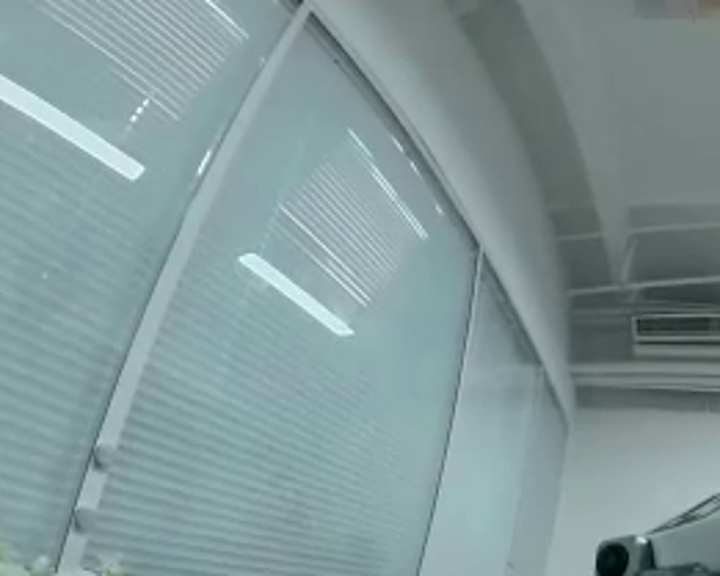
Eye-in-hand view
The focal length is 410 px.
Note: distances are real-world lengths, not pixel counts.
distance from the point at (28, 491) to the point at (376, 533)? Just about 895mm.
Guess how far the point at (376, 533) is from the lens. 1009mm, roughly.
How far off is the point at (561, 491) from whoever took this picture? 3026mm or so.
